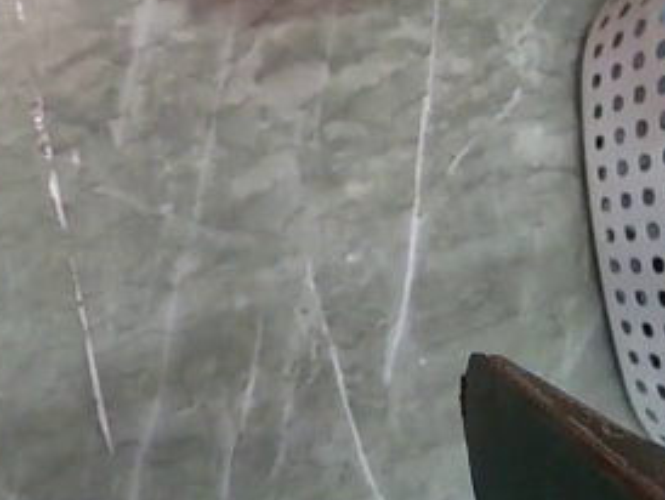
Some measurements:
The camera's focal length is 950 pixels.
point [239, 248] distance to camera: 300 mm
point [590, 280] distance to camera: 368 mm
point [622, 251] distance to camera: 342 mm
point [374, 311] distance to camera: 322 mm
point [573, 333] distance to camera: 363 mm
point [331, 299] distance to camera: 315 mm
